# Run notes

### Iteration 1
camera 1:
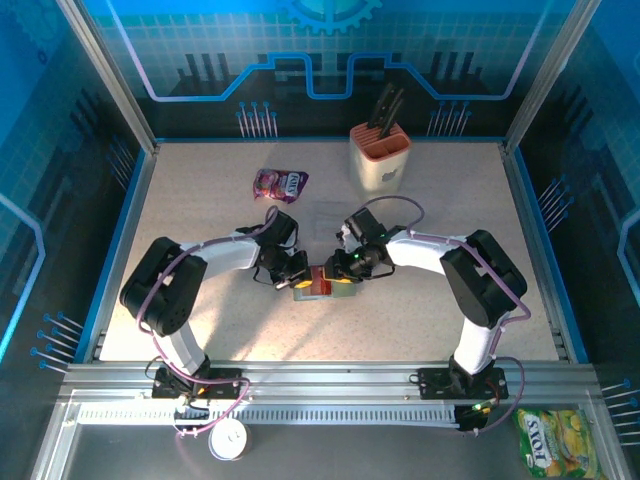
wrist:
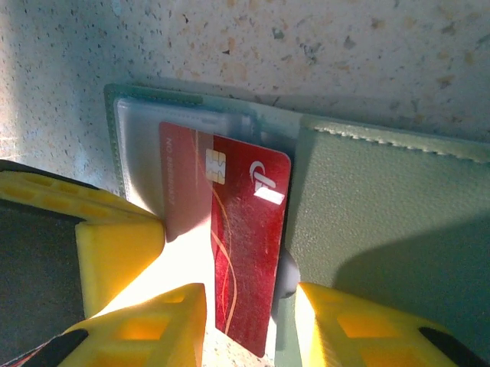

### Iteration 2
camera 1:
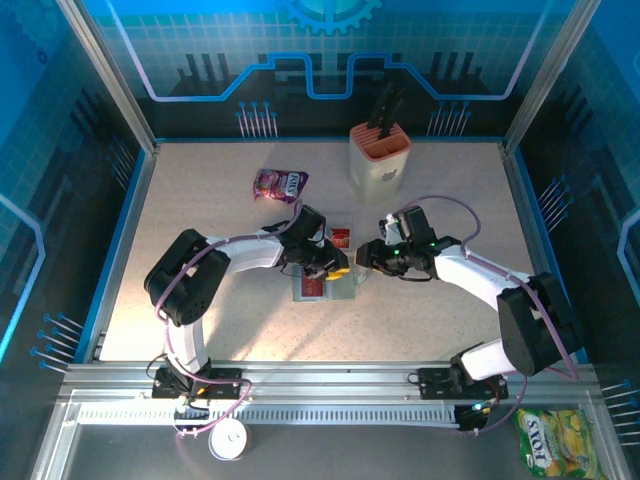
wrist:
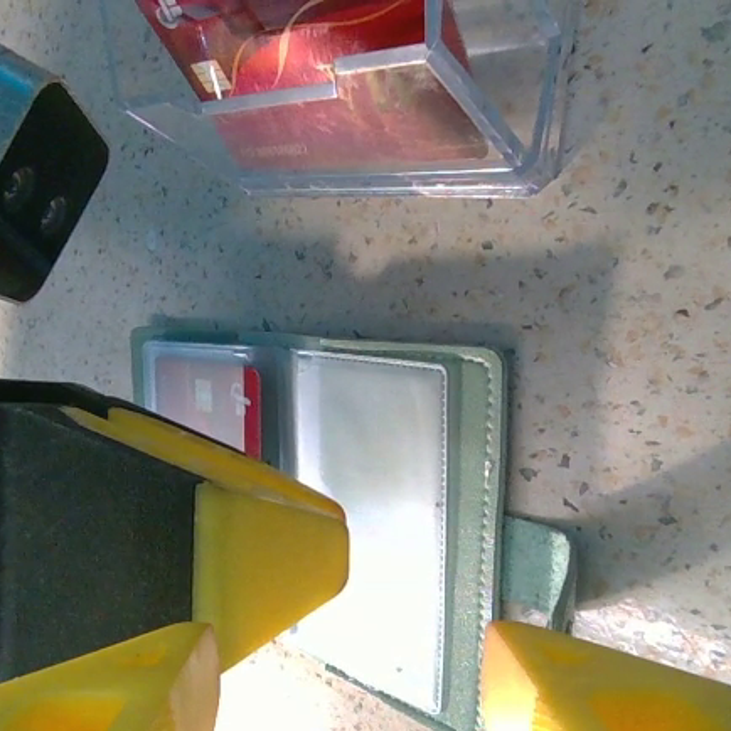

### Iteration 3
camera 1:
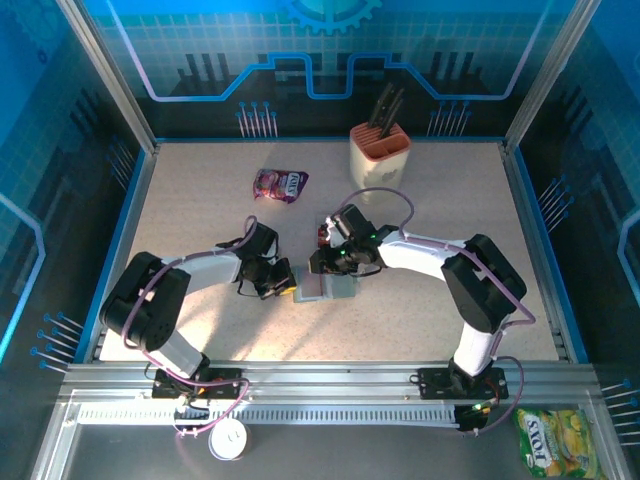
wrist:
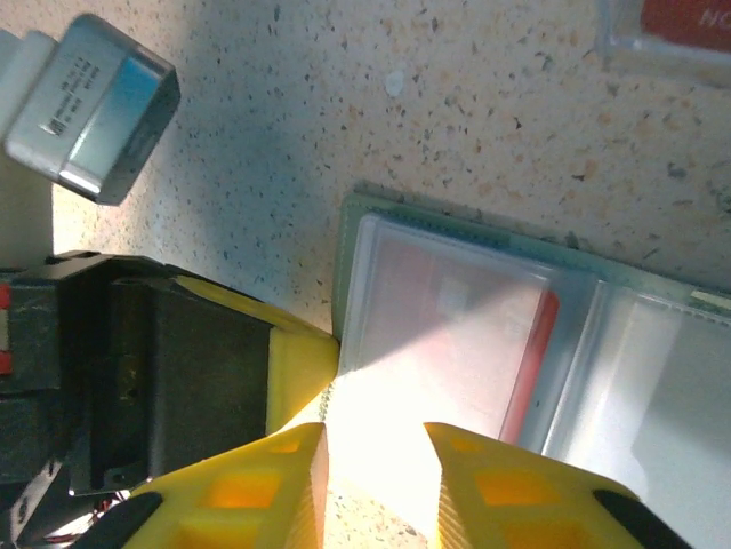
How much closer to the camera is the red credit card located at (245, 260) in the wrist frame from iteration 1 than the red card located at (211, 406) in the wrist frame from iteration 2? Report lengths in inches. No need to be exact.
4
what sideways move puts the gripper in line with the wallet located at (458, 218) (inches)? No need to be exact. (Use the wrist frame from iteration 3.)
1 to the right
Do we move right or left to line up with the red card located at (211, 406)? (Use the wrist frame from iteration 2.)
left
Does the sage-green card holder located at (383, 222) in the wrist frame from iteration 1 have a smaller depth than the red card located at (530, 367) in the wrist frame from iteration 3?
Yes
